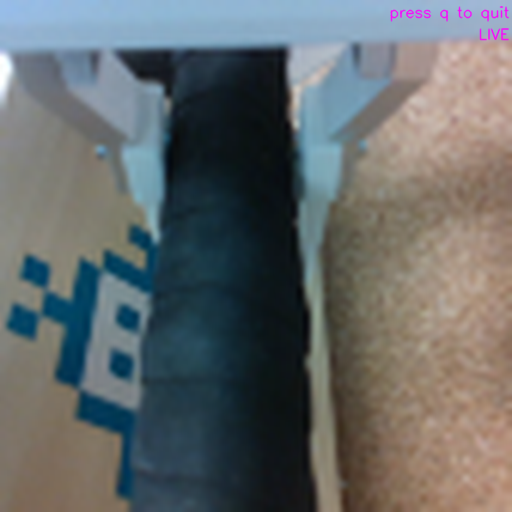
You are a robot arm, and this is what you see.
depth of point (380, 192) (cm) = 31.6
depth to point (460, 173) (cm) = 29.0
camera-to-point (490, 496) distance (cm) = 21.7
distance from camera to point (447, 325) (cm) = 25.8
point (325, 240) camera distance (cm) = 32.4
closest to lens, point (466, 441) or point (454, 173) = point (466, 441)
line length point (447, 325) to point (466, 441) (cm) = 4.7
